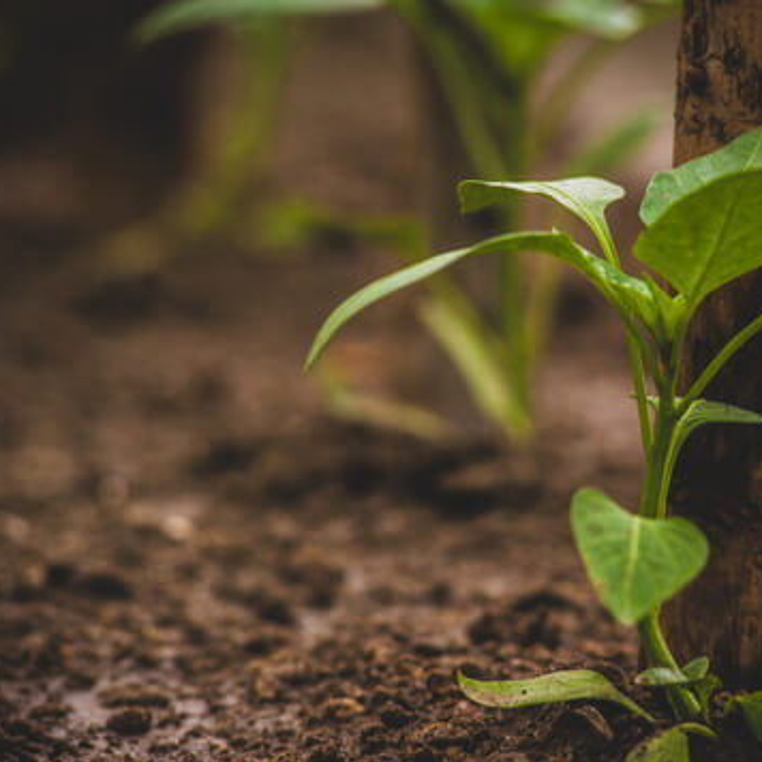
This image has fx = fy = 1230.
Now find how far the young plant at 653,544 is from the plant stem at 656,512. Between the plant stem at 656,512 and the young plant at 653,544, the distance is 0.029 meters.
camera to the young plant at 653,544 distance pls Seen from the camera, the young plant at 653,544 lies at a depth of 0.258 meters.
